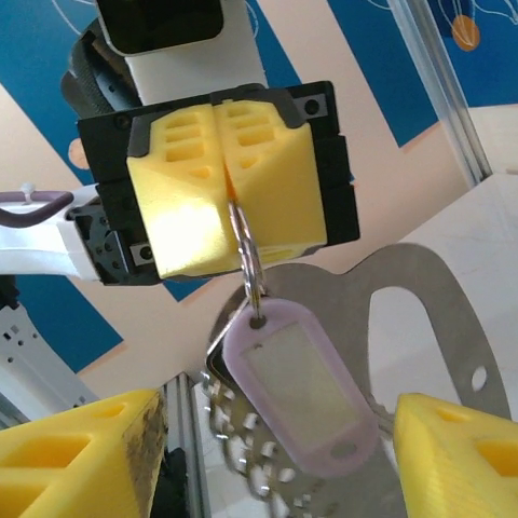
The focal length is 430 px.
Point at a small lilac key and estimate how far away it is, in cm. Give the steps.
Location: (282, 358)
Edges: (248, 306), (351, 471)
Span in pixels = √((351 − 248)² + (471 − 306)²) = 195 px
Real span ≈ 4.4 cm
Depth = focal length × real span / span in pixels = 430 × 4.4 / 195 = 9.7 cm
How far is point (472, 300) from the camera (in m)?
0.567
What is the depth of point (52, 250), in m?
0.294
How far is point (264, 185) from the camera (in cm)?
9.8
